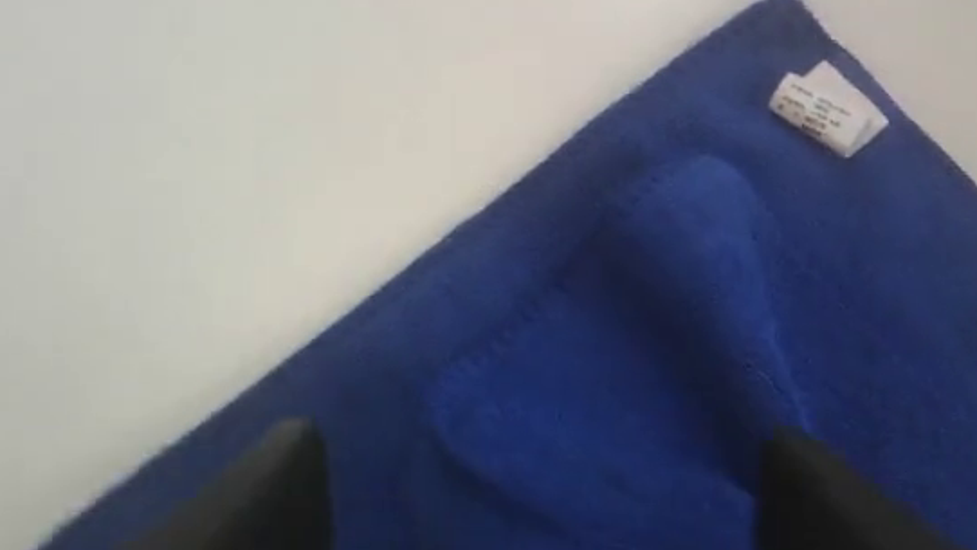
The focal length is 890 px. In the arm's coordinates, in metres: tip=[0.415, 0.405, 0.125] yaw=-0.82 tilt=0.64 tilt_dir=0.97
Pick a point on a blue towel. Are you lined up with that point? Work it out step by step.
Blue towel: at (548, 408)
Going straight down, the gripper lands at: (596, 497)
Gap right in the picture ≈ -0.012 m
Gap up in the picture ≈ 0.022 m
Picture right, in the arm's axes = (cos(yaw), sin(yaw)) = (cos(-0.82), sin(-0.82)) = (0.682, -0.731)
Picture up, in the arm's axes = (-sin(yaw), cos(yaw)) = (0.731, 0.682)
Move = gap right * picture right + gap up * picture up = -0.012 * (0.682, -0.731) + 0.022 * (0.731, 0.682) = (0.008, 0.024) m
Target = tip + move = (0.415, 0.405) + (0.008, 0.024) = (0.423, 0.429) m
Length of the move = sqrt(0.008^2 + 0.024^2) = 0.025 m
Lined up (within 0.02 m)? 0.025 >= 0.02, so no
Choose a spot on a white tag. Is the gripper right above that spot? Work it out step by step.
White tag: at (833, 119)
Going straight down, the gripper lands at: (596, 497)
Gap right in the picture ≈ 0.066 m
Gap up in the picture ≈ 0.103 m
Picture right, in the arm's axes = (cos(yaw), sin(yaw)) = (cos(-0.82), sin(-0.82)) = (0.682, -0.731)
Picture up, in the arm's axes = (-sin(yaw), cos(yaw)) = (0.731, 0.682)
Move = gap right * picture right + gap up * picture up = 0.066 * (0.682, -0.731) + 0.103 * (0.731, 0.682) = (0.120, 0.022) m
Target = tip + move = (0.415, 0.405) + (0.120, 0.022) = (0.535, 0.427) m
Length of the move = sqrt(0.120^2 + 0.022^2) = 0.122 m
Lined up (within 0.02 m)? 0.122 >= 0.02, so no
